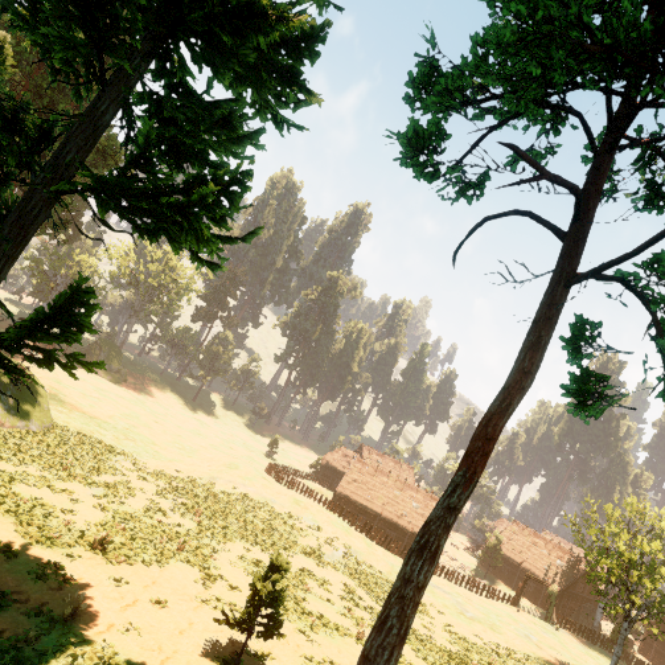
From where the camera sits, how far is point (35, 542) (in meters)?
16.0

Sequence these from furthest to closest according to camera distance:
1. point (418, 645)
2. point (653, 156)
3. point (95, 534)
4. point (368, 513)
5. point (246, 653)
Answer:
1. point (368, 513)
2. point (418, 645)
3. point (95, 534)
4. point (246, 653)
5. point (653, 156)

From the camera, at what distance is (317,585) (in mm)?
25154

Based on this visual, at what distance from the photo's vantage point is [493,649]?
2762 centimetres

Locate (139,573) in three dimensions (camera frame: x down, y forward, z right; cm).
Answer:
(990, 1721, -790)

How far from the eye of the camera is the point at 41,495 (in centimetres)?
2079

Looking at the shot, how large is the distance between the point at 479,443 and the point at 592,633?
5146 centimetres

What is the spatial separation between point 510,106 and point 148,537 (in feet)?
76.1

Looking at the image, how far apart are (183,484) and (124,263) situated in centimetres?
4456

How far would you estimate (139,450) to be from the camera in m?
36.9

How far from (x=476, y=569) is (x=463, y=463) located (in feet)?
202

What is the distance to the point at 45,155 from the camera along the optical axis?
30695 millimetres

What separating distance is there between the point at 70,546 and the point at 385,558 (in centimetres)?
2825

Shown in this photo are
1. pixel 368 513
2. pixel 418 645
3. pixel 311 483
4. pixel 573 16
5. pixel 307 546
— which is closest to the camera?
pixel 573 16

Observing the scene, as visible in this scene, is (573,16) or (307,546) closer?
(573,16)

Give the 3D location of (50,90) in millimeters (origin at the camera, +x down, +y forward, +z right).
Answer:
(-17413, 31237, -20296)

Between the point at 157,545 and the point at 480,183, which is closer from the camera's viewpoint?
the point at 480,183

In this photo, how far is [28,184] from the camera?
10662mm

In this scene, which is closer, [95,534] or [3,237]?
[3,237]

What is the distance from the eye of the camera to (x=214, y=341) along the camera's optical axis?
7661cm

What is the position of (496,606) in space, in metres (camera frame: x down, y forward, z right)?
(26.94, 40.71, 16.14)

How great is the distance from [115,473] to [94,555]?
1268 centimetres

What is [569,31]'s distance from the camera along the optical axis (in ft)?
25.1
